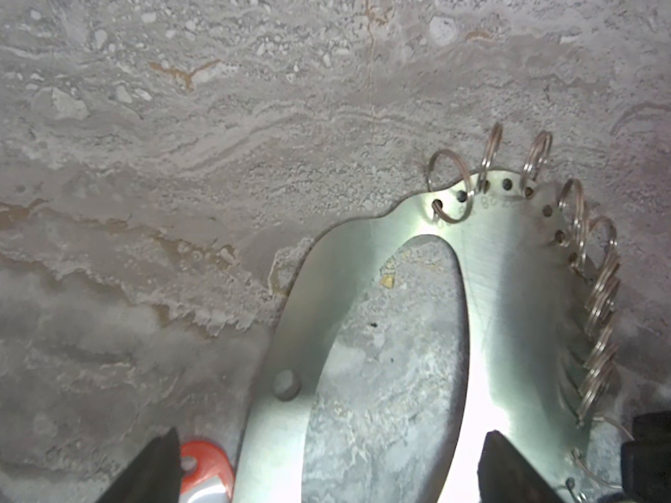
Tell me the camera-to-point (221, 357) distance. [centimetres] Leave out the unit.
14.3
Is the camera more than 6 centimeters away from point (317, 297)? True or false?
True.
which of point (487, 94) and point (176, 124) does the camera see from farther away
point (487, 94)
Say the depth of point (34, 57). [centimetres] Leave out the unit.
12.4
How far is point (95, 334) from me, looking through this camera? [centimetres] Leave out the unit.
13.4
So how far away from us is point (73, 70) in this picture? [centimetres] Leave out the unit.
12.7
